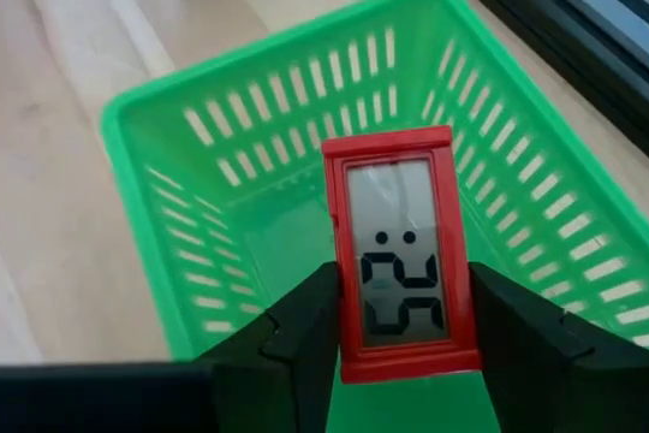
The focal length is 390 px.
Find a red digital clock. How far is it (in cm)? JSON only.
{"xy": [409, 338], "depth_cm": 9.7}
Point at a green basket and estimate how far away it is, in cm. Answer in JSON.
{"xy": [394, 65], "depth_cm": 14.0}
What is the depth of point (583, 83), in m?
0.175
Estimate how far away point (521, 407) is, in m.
0.074
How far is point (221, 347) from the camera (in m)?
0.063
